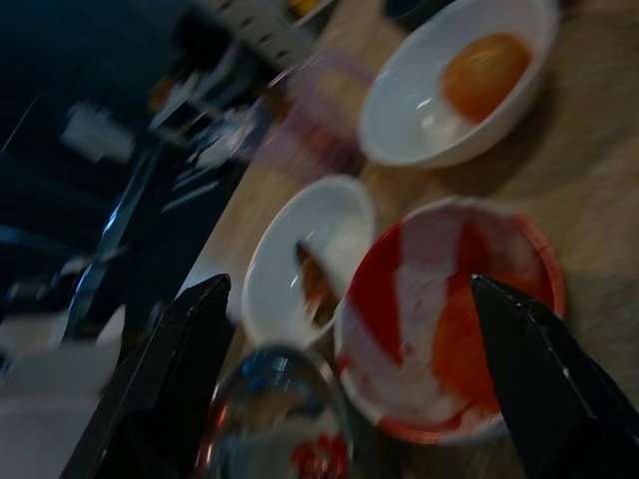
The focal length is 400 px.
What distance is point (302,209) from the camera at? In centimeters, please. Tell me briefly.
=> Close to 36.6cm.
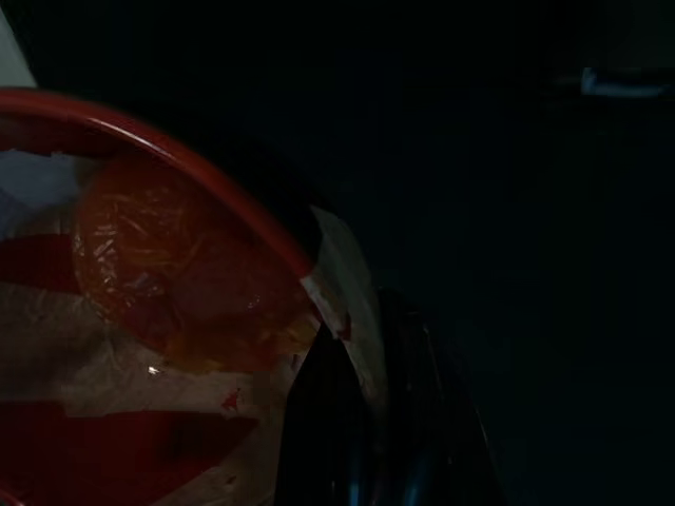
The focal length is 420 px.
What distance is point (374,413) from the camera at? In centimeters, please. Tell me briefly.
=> Close to 6.6cm.
